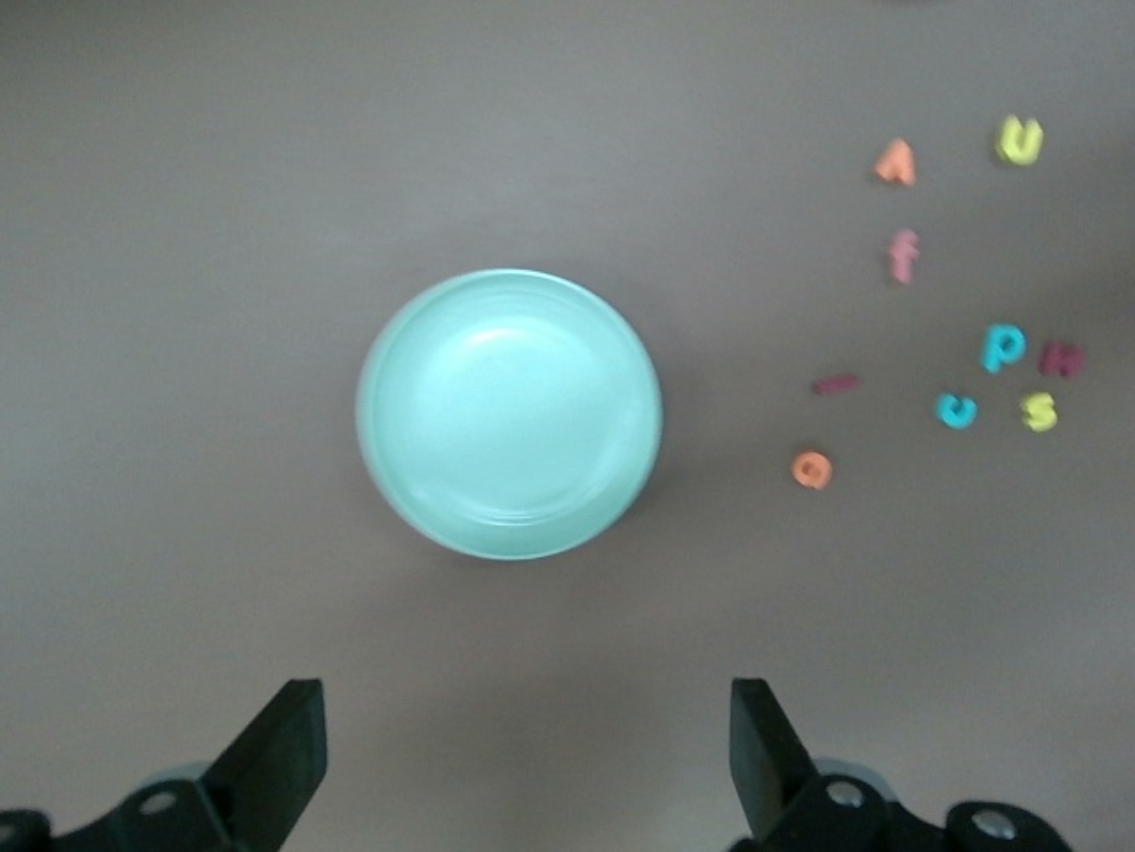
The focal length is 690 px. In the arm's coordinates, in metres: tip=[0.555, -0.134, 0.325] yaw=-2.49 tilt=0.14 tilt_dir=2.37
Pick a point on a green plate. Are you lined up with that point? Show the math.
Green plate: at (509, 407)
Spot straight below the gripper: (547, 418)
Gap right in the picture ≈ -0.026 m
Gap up in the picture ≈ 0.009 m
Picture right, in the arm's axes = (cos(yaw), sin(yaw)) = (cos(-2.49), sin(-2.49)) = (-0.795, -0.606)
Picture up, in the arm's axes = (-sin(yaw), cos(yaw)) = (0.606, -0.795)
Move = gap right * picture right + gap up * picture up = -0.026 * (-0.795, -0.606) + 0.009 * (0.606, -0.795) = (0.026, 0.009) m
Goal = tip + move = (0.555, -0.134) + (0.026, 0.009) = (0.581, -0.125) m
Distance to move = sqrt(0.026^2 + 0.009^2) = 0.028 m
Lined up (within 0.02 m)? 0.028 >= 0.02, so no
